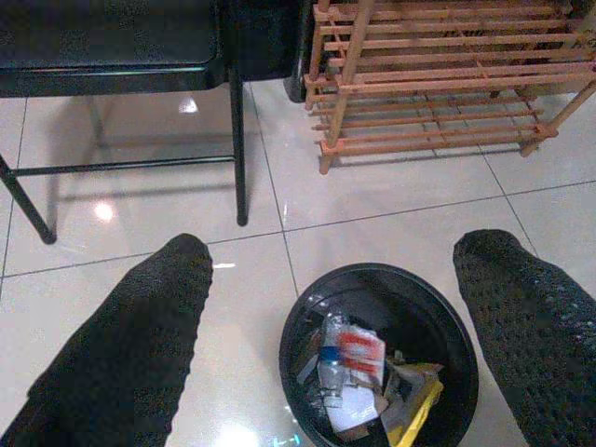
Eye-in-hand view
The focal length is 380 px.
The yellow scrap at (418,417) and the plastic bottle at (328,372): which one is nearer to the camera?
the yellow scrap

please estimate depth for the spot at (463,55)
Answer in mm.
approximately 711 mm

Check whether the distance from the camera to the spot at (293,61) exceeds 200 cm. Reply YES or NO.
NO

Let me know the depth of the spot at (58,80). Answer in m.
approximately 0.493 m

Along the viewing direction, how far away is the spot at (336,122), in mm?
approximately 750 mm

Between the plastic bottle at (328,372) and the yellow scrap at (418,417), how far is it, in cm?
approximately 17.8 cm

